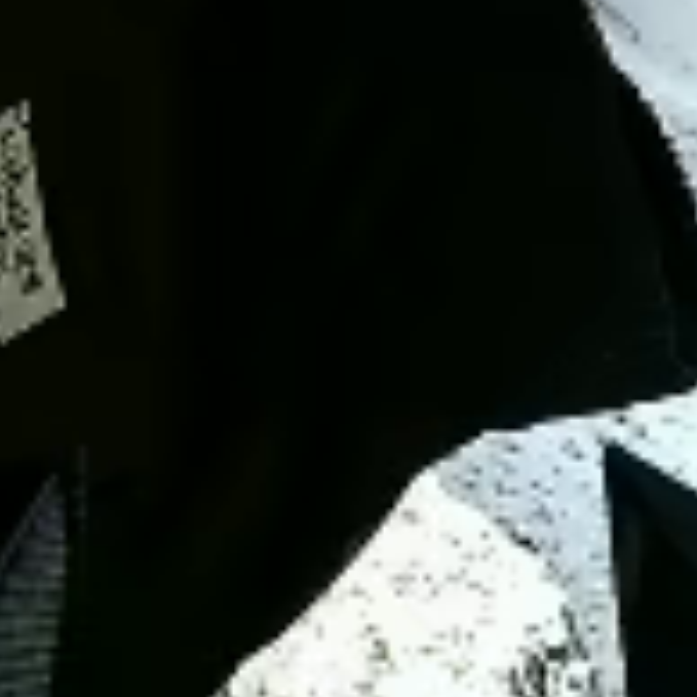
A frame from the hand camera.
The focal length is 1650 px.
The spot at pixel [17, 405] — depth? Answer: 15.6 inches
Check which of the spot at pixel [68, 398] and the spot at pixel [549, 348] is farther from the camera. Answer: The spot at pixel [68, 398]
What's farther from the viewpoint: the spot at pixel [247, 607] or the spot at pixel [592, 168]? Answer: The spot at pixel [247, 607]
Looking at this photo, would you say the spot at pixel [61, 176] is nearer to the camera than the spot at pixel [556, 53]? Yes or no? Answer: No
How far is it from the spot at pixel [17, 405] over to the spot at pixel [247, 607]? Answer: 3.1 inches
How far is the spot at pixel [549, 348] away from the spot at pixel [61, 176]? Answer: 5.0 inches
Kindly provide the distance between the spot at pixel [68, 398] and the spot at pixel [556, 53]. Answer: 5.6 inches
